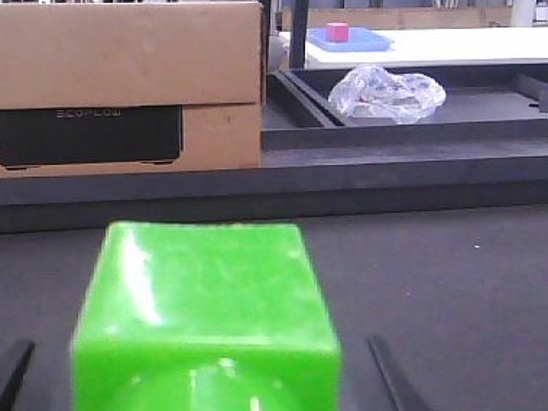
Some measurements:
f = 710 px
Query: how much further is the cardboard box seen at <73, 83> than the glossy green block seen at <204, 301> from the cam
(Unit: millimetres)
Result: Around 744 millimetres.
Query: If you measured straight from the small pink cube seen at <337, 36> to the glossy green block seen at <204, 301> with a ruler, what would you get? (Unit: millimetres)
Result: Around 2196 millimetres.
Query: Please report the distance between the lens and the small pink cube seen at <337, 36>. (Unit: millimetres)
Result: Around 2216 millimetres.
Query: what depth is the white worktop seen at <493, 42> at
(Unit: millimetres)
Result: Around 2302 millimetres.
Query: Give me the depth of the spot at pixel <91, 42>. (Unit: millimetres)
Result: Around 830 millimetres.
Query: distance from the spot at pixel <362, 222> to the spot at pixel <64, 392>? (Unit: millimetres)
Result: Around 886 millimetres.
